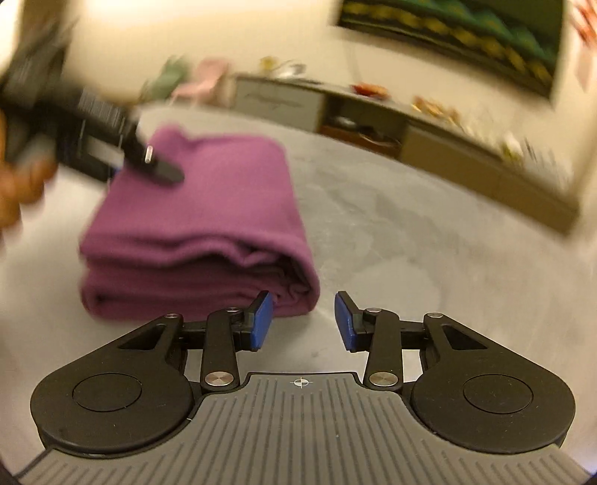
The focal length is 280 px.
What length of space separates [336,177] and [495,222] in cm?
33.4

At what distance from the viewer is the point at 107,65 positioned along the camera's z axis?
2381mm

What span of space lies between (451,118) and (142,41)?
302.5cm

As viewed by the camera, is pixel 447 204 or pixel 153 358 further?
pixel 447 204

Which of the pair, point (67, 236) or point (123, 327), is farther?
point (67, 236)

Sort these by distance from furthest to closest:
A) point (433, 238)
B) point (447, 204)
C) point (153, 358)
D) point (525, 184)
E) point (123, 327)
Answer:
1. point (525, 184)
2. point (447, 204)
3. point (433, 238)
4. point (123, 327)
5. point (153, 358)

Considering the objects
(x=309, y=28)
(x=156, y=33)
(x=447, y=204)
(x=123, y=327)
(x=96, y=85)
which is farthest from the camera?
(x=96, y=85)

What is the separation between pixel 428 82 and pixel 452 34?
37.6 cm

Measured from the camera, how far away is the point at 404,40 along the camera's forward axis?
1.23 metres

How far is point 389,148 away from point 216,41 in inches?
66.89

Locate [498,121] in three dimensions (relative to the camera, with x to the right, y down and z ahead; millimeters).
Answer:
(1196, -743, 1289)

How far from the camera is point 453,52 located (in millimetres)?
1141

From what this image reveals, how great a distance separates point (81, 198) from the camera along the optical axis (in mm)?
332

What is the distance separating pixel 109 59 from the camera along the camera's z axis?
2315 millimetres

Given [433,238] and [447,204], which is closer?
[433,238]

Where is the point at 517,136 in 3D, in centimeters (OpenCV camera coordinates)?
(133.4, -65.7, 127.4)

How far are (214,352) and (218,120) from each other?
0.73 meters

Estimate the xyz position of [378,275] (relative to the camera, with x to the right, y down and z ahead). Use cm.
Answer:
(8.2, 3.8, 30.1)

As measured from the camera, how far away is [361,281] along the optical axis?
290mm

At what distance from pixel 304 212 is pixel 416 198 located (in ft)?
0.73

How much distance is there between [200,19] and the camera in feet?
5.56

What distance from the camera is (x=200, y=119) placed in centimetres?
66.7

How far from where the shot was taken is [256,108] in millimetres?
1634
